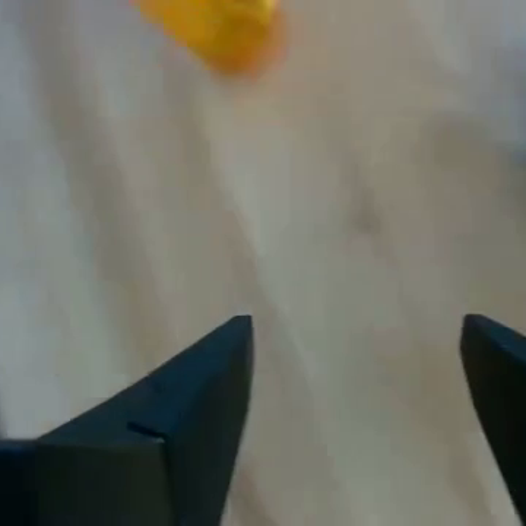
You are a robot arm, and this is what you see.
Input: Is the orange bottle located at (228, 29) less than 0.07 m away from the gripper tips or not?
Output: no
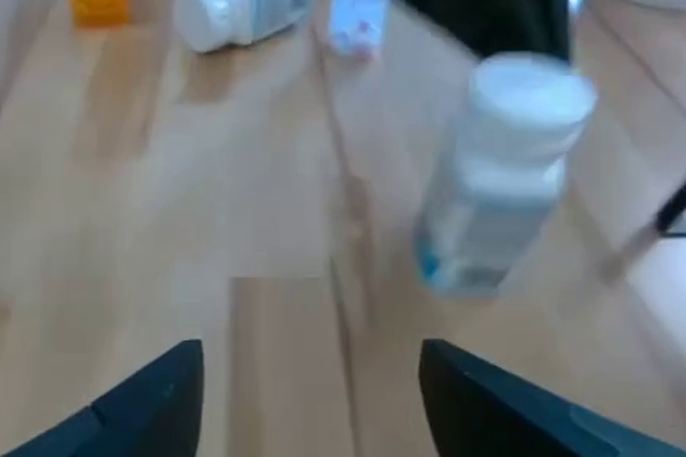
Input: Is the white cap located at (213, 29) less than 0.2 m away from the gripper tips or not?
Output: no
